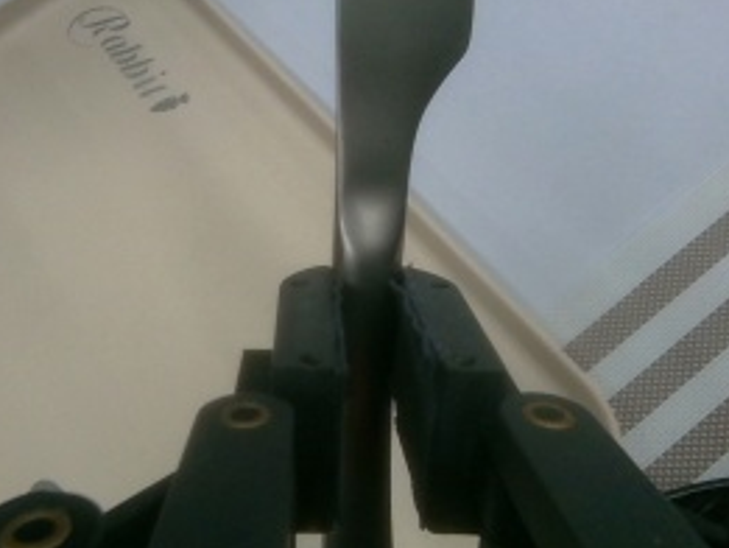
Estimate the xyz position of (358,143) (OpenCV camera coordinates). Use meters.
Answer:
(-0.001, -0.017, 0.079)

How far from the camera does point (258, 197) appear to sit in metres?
0.261

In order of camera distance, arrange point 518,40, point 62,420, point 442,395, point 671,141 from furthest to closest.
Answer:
point 518,40 → point 671,141 → point 62,420 → point 442,395

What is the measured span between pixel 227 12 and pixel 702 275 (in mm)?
253

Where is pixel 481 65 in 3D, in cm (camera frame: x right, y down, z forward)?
(5.3, -9.5, 28.2)

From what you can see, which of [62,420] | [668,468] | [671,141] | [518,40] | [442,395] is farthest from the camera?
[518,40]

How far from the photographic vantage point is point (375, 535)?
0.098 m

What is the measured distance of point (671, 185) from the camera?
0.248 metres

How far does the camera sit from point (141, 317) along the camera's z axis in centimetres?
24.5

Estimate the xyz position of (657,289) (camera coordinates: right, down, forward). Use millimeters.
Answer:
(106, 6, 230)

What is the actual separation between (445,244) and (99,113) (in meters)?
0.185

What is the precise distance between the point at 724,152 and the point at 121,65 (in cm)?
27.8

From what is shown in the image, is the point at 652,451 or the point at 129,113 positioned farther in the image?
the point at 129,113

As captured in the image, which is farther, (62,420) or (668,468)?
(62,420)

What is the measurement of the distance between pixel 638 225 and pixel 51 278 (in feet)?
0.802

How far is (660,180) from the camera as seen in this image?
0.250 meters

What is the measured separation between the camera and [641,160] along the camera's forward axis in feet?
0.833

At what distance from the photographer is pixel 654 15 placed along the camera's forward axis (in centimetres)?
28.2

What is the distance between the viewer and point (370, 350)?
0.283ft

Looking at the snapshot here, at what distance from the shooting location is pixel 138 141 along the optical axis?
11.10 inches

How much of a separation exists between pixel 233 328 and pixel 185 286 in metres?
0.029

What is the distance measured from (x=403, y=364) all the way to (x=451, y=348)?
11mm

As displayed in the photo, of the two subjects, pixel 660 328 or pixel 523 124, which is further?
pixel 523 124
